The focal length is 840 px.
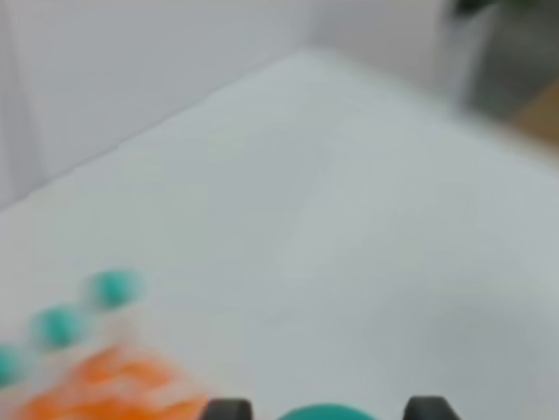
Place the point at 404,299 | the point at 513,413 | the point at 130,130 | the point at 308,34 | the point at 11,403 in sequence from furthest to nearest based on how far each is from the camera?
the point at 308,34 > the point at 130,130 > the point at 404,299 > the point at 513,413 > the point at 11,403

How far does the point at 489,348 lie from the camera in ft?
1.93

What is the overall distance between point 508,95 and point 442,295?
164.1 cm

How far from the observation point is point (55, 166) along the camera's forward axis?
0.66 metres

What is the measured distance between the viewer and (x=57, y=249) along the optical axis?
62.0cm

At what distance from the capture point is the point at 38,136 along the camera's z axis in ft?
2.06

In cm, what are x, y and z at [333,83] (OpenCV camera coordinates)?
(5.4, -12.6, 84.7)

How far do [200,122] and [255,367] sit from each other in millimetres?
288

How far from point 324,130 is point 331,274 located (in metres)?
0.19

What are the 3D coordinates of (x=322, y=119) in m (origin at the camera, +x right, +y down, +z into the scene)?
(0.040, -0.084, 0.793)

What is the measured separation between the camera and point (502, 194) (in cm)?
73.5

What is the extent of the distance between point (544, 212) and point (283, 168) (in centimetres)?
22.7

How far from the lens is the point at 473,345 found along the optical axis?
1.927 feet

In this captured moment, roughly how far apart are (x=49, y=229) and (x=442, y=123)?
38.7 centimetres

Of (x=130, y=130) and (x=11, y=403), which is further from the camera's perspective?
(x=130, y=130)

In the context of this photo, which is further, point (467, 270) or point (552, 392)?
point (467, 270)

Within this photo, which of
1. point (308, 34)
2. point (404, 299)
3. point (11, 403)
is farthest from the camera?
point (308, 34)

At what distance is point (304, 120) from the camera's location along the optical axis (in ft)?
2.59

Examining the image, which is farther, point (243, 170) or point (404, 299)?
point (243, 170)

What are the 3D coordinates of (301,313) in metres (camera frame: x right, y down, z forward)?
(0.016, 0.073, 0.595)

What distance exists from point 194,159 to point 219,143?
0.115 feet

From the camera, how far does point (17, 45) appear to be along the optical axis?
1.884ft

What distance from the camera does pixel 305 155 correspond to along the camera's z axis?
0.75 meters
